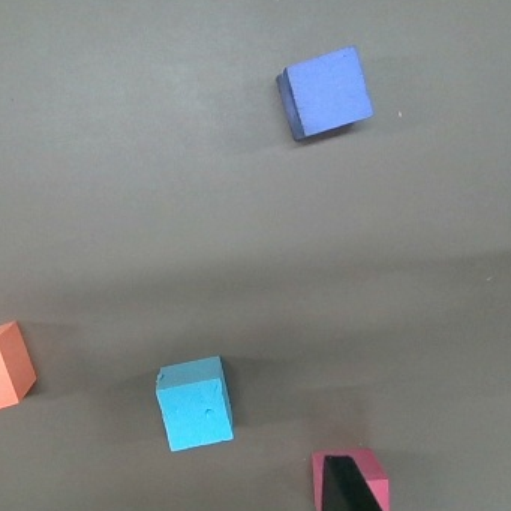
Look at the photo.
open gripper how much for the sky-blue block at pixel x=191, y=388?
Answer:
6.0 cm
